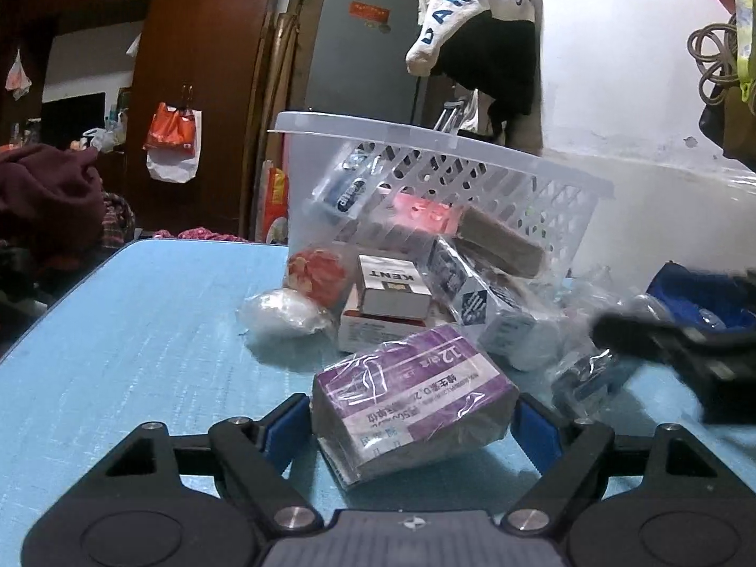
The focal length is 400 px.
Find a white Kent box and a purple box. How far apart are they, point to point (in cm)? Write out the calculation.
White Kent box: at (392, 284), depth ≈ 21.2 cm
Purple box: at (415, 401), depth ≈ 12.9 cm
Gap across the image ≈ 4.5 cm
Depth gap = 21.2 − 12.9 = 8.3 cm
Distance = √(gap across the image² + depth gap²) = √(4.5² + 8.3²) = 9.4 cm
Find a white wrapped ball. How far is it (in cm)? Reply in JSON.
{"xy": [283, 314], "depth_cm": 20.1}
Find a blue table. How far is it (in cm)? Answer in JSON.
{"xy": [145, 337], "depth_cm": 19.1}
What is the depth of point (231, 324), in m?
0.226
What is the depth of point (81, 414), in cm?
12.6
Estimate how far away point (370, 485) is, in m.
0.139
